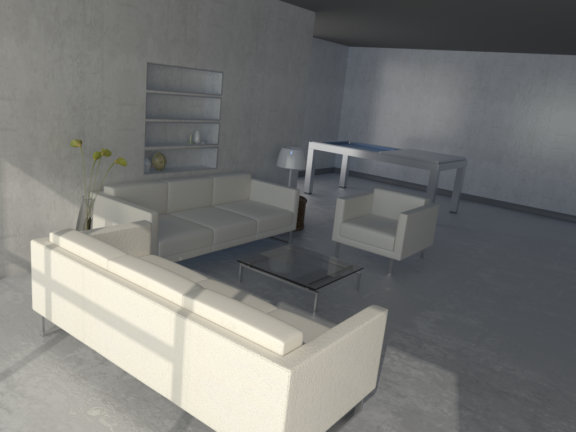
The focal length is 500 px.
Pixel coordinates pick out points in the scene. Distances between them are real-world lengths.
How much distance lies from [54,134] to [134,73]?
0.87 meters

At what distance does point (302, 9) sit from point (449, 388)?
14.9 feet

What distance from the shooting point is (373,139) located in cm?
972

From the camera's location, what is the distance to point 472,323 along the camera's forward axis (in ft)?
12.4

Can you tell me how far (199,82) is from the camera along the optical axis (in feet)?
16.7

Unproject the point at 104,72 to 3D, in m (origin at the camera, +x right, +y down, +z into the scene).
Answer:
(-1.47, -1.15, 4.01)

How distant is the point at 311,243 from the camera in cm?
536

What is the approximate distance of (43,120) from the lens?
3709mm

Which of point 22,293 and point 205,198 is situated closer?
point 22,293

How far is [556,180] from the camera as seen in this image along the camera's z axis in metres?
7.90

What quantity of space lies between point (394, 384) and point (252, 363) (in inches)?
50.2

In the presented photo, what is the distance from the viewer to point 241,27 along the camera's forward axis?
5.10 m

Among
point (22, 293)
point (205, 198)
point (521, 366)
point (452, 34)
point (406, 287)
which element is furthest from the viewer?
point (452, 34)

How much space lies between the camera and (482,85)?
27.5ft

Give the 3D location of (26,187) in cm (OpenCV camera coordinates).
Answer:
(-195, -22, 372)

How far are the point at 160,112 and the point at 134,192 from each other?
989 millimetres

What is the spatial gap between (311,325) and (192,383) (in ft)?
2.41

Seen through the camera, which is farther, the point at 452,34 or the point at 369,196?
the point at 452,34

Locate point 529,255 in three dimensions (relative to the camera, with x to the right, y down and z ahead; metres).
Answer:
(2.80, 0.45, 5.77)

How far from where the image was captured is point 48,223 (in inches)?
154

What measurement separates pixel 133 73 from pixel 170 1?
0.74m

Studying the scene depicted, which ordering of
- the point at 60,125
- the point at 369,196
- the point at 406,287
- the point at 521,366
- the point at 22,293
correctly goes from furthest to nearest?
the point at 369,196 → the point at 406,287 → the point at 60,125 → the point at 22,293 → the point at 521,366
